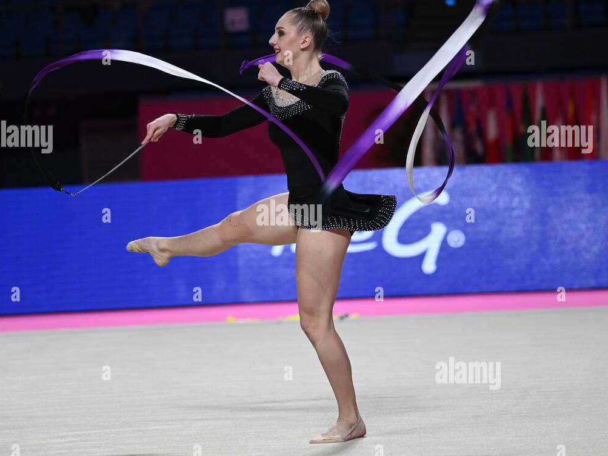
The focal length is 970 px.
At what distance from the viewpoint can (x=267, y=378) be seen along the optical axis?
5.95 metres

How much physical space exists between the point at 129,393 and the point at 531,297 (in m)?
5.47

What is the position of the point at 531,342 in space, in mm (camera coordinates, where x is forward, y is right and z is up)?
(6997, 1643, -831)

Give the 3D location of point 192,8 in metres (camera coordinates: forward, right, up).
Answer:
(15.34, -1.77, 3.48)

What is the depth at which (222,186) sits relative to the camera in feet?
33.9

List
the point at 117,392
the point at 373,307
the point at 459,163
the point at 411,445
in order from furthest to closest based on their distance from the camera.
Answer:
the point at 459,163, the point at 373,307, the point at 117,392, the point at 411,445

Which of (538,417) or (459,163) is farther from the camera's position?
(459,163)

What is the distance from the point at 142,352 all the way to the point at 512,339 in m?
2.81

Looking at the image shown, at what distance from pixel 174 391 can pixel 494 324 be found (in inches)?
135

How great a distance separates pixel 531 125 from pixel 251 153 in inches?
169

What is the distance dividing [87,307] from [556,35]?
8126mm

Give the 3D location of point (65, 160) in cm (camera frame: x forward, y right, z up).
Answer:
(1704, -422, 119)

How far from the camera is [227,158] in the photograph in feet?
50.2

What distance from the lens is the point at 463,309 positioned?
926 cm

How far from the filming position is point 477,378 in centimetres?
562

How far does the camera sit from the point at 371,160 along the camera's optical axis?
48.6ft

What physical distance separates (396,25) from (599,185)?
6186 mm

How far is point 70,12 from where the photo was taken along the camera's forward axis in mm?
15700

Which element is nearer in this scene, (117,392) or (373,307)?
(117,392)

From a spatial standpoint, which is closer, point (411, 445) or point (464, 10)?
point (411, 445)

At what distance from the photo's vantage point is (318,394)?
17.5 feet

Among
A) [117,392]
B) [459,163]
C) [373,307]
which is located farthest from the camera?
[459,163]

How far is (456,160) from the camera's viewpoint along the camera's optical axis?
48.4 feet
